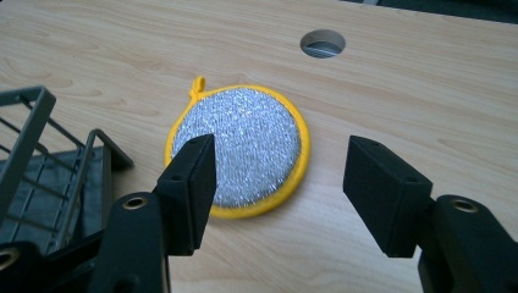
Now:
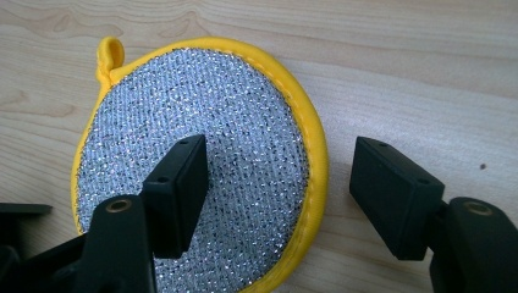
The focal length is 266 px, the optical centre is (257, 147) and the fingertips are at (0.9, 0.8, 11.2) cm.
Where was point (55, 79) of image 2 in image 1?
[147, 95]
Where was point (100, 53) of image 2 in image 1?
[195, 82]
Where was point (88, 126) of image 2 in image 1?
[179, 121]
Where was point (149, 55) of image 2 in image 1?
[223, 88]
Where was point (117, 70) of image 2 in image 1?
[202, 93]
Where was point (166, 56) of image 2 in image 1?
[233, 90]
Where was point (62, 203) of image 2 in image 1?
[142, 164]
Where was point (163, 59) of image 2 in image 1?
[231, 91]
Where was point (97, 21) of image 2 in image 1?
[180, 68]
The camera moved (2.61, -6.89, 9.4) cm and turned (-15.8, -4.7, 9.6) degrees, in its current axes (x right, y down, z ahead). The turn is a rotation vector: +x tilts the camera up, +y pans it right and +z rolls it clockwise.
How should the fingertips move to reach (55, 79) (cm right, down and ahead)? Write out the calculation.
In image 1: (147, 95)
Lens distortion: small
With the camera's turn undone = (147, 95) rotated by (15.8, 4.7, -9.6) degrees = (150, 35)
Disparity in x = 150 − 55 = 95 px
Pixels from centre = 150 − 257 = -107 px
Depth = (focal length × move right − pixels from centre × move ahead) ÷ disparity = (266 × 2.61 − (-107) × 9.4) ÷ 95 = (694.26 − (-1005.8)) ÷ 95 = 1700.06 ÷ 95 = 17.9 cm
Right of the camera ≈ -13.8 cm
Down from the camera ≈ -4.6 cm
Offset = (right, down, depth) − fingertips = (-13.8, -4.6, 17.9) − (0.9, 0.8, 11.2) = (-14.7, -5.4, 6.7) cm
Is that point where the fingertips would close? no
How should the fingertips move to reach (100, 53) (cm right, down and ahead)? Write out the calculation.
In image 1: (195, 82)
Lens distortion: small
With the camera's turn undone = (195, 82) rotated by (15.8, 4.7, -9.6) degrees = (195, 10)
Disparity in x = 195 − 100 = 95 px
Pixels from centre = 195 − 257 = -62 px
Depth = (focal length × move right − pixels from centre × move ahead) ÷ disparity = (266 × 2.61 − (-62) × 9.4) ÷ 95 = (694.26 − (-582.8)) ÷ 95 = 1277.06 ÷ 95 = 13.4 cm
Right of the camera = (x − centre x) × depth ÷ focal length = (100 − 257) × 13.4 ÷ 266 = -7.9 cm
Down from the camera = (y − centre y) × depth ÷ focal length = (53 − 147) × 13.4 ÷ 266 = -4.7 cm
Offset = (right, down, depth) − fingertips = (-7.9, -4.7, 13.4) − (0.9, 0.8, 11.2) = (-8.8, -5.5, 2.2) cm
Is that point where the fingertips would close? no
